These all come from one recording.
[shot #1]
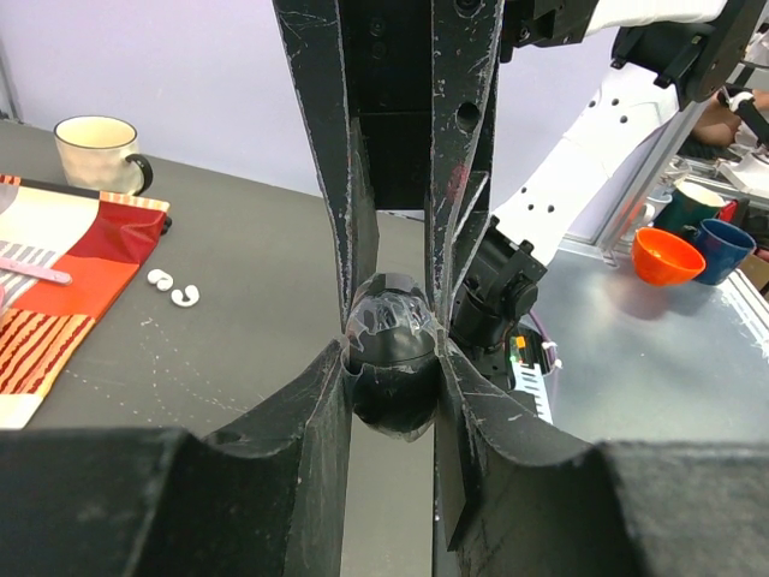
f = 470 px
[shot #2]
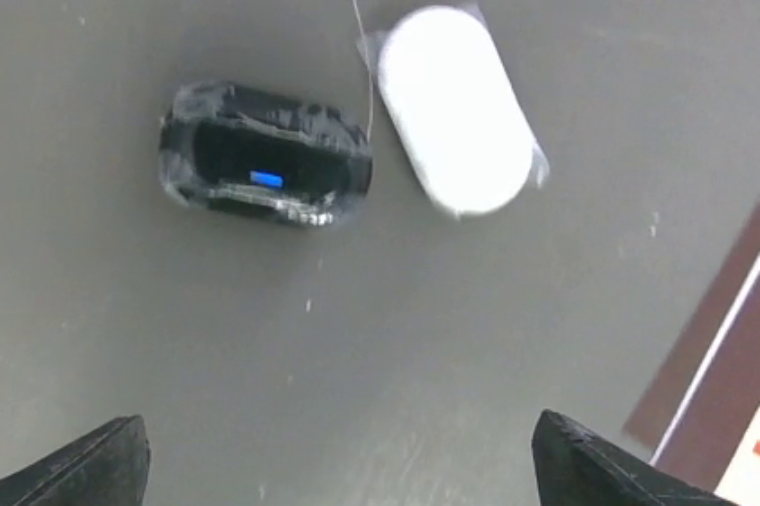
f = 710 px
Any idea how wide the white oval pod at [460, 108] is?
That'd be about 4.0 centimeters.

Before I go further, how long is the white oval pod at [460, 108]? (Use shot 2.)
6.8 centimeters, roughly.

